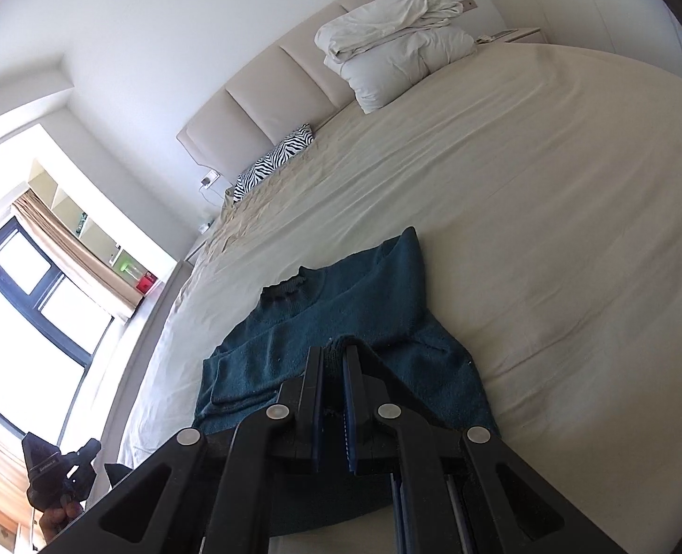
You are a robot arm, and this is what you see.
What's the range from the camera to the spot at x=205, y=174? 200.6 centimeters
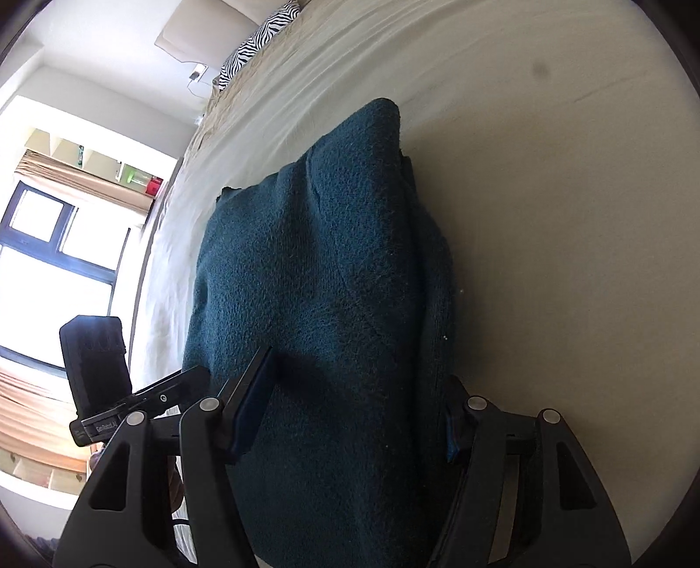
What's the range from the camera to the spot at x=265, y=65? 65.3 centimeters
